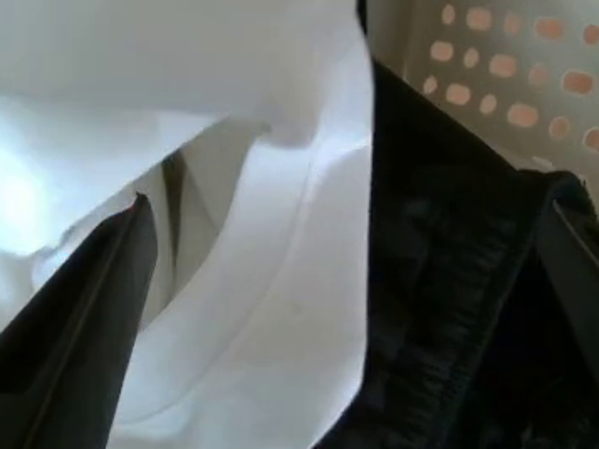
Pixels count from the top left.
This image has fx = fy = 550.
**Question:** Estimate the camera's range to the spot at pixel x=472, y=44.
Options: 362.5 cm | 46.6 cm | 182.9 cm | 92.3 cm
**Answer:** 46.6 cm

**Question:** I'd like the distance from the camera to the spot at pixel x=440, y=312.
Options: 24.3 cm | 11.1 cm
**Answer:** 24.3 cm

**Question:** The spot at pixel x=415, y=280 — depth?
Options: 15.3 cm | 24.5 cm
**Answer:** 24.5 cm

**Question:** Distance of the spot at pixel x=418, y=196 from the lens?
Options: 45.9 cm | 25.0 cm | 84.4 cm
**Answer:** 25.0 cm

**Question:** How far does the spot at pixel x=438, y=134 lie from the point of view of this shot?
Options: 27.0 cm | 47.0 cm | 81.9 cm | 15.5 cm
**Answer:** 27.0 cm

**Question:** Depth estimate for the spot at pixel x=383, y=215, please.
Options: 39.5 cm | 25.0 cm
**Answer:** 25.0 cm

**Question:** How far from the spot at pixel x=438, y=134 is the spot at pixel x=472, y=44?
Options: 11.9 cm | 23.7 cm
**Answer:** 23.7 cm

